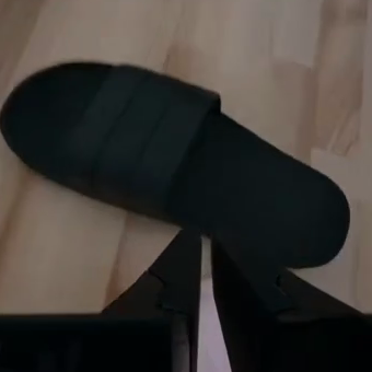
lateral gap from the gripper to the black slide at pixel [171, 159]: Left by 0.01 metres.
forward gap from the fingertips along the gripper's pointing direction to the black slide at pixel [171, 159]: 0.11 metres.
